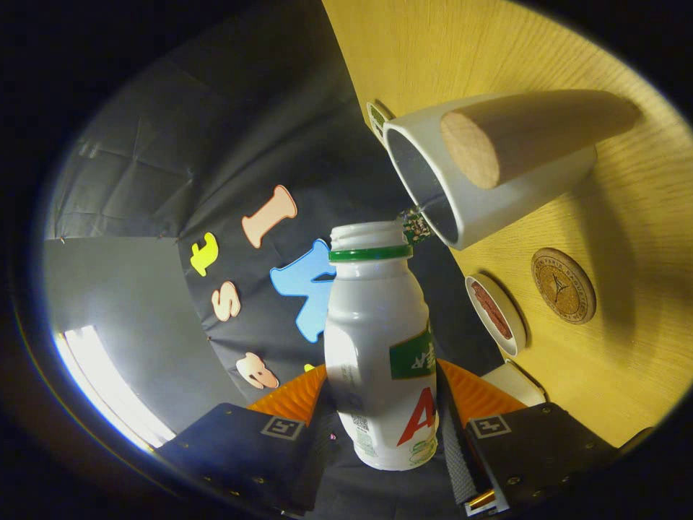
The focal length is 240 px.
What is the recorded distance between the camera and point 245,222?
3.218ft

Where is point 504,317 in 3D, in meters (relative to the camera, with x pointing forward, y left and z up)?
(0.253, -0.206, -0.087)

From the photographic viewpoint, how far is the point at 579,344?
0.128 meters

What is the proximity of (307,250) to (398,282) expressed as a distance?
82.0cm

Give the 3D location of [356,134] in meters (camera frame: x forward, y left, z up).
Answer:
(0.797, -0.016, 0.554)

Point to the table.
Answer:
[644, 217]

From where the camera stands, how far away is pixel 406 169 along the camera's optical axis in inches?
5.18

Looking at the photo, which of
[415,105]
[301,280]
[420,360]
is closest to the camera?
[420,360]

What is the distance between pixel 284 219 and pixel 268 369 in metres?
0.789

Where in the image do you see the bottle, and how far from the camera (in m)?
[380,339], 0.090 m

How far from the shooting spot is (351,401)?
0.316 feet

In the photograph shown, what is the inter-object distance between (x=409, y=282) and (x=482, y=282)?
0.275m

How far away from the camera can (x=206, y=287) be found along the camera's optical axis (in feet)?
3.638

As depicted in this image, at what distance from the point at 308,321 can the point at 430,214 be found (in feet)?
2.814

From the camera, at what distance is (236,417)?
65 millimetres

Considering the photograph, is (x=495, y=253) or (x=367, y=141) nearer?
(x=495, y=253)

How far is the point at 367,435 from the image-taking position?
93mm

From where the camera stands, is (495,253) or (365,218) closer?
(495,253)

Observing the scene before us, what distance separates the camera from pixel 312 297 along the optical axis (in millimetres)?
893
